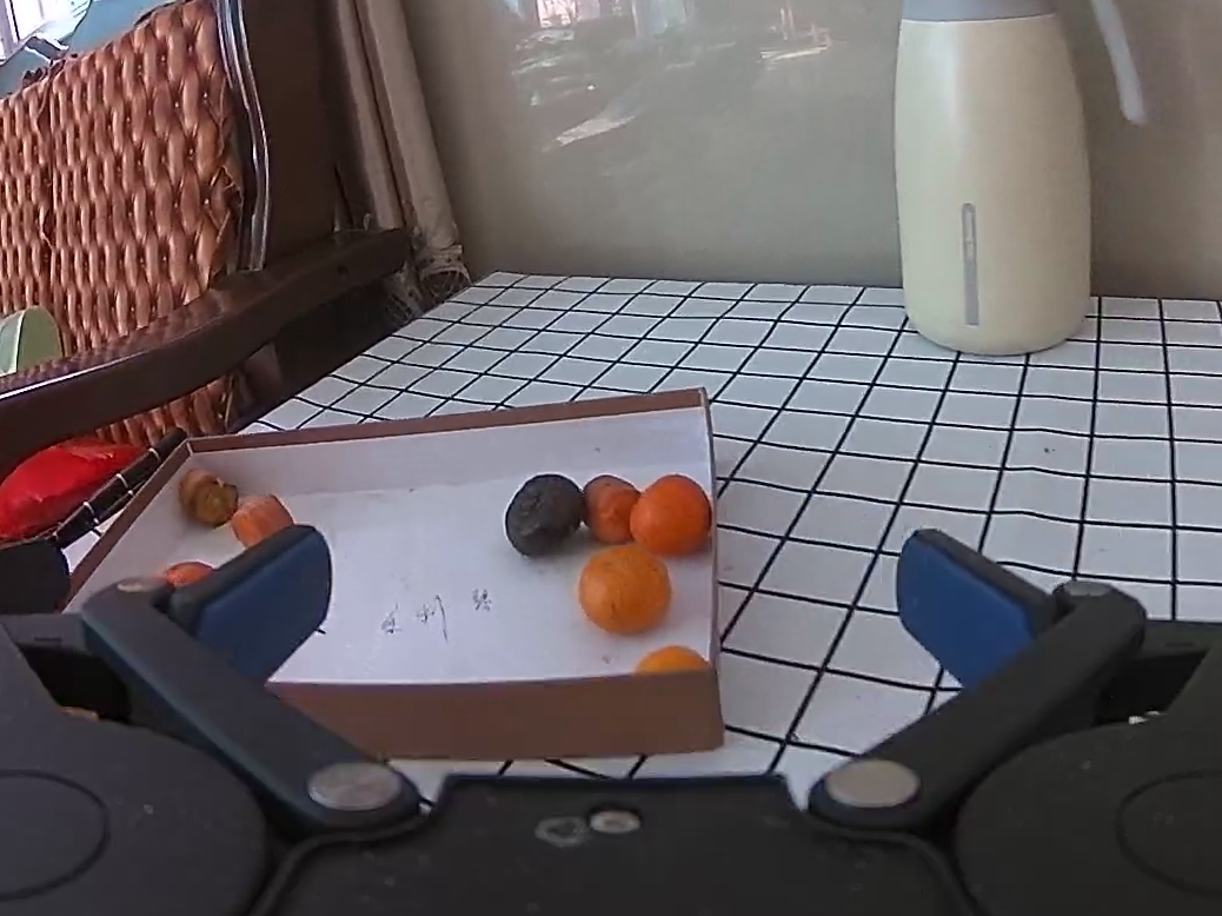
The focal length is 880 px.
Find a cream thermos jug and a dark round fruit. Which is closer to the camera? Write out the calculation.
Cream thermos jug: pixel (993, 141), depth ≈ 48.0 cm
Dark round fruit: pixel (545, 515), depth ≈ 41.0 cm
Depths: 41.0 < 48.0
Closer: dark round fruit
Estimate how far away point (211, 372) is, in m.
0.661
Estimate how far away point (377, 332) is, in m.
0.879
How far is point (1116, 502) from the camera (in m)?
0.373
